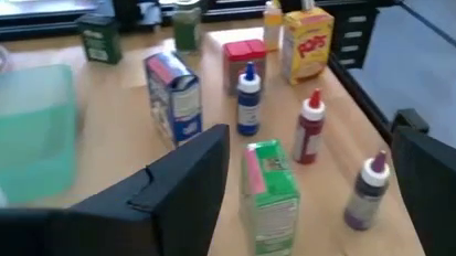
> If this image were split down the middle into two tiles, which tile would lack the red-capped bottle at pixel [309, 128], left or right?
left
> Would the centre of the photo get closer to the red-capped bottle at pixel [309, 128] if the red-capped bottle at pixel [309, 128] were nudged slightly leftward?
yes
